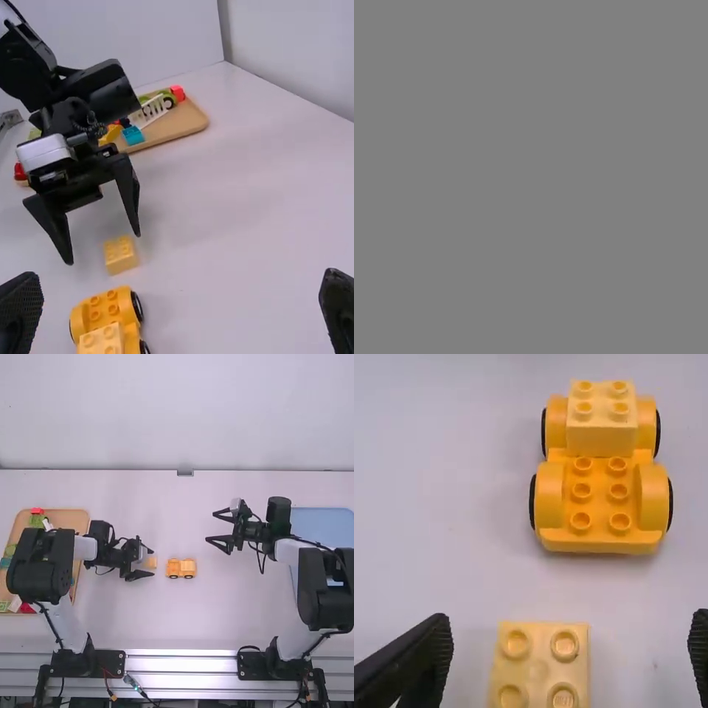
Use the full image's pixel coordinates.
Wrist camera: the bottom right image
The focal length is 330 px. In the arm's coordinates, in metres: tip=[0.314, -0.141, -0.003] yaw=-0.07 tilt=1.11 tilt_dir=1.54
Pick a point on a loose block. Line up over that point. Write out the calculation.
Loose block: at (539, 671)
Where the gripper would land: (575, 642)
Offset right in the image ≈ -0.011 m
Offset up in the image ≈ -0.009 m
Image right, in the arm's axes = (cos(yaw), sin(yaw)) = (cos(-0.07), sin(-0.07)) = (0.998, -0.070)
Image up, in the arm's axes = (-sin(yaw), cos(yaw)) = (0.070, 0.998)
Move = offset right × image right + offset up × image up = -0.011 × (0.998, -0.070) + (-0.009) × (0.070, 0.998) = (-0.012, -0.008) m
Target = tip + move = (0.314, -0.141) + (-0.012, -0.008) = (0.302, -0.149) m
Distance to move = √((-0.012)² + (-0.008)²) = 0.014 m
Lined up before moving (within 0.02 m)? 0.014 < 0.02, so yes
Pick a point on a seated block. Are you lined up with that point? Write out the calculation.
Seated block: at (602, 434)
Where the gripper would land: (575, 642)
Offset right in the image ≈ 0.014 m
Offset up in the image ≈ 0.086 m
Image right, in the arm's axes = (cos(yaw), sin(yaw)) = (cos(-0.07), sin(-0.07)) = (0.998, -0.070)
Image up, in the arm's axes = (-sin(yaw), cos(yaw)) = (0.070, 0.998)
Move = offset right × image right + offset up × image up = 0.014 × (0.998, -0.070) + 0.086 × (0.070, 0.998) = (0.020, 0.085) m
Target = tip + move = (0.314, -0.141) + (0.020, 0.085) = (0.334, -0.056) m
Distance to move = √(0.020² + 0.085²) = 0.087 m
Lined up (within 0.02 m)? 0.087 ≥ 0.02, so no
